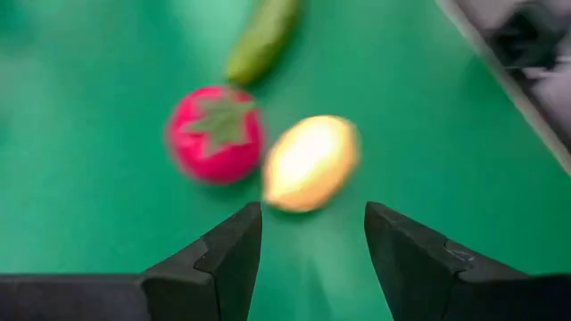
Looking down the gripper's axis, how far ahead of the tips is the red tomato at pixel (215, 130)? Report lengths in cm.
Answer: 8.4
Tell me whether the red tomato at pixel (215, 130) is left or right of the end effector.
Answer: left
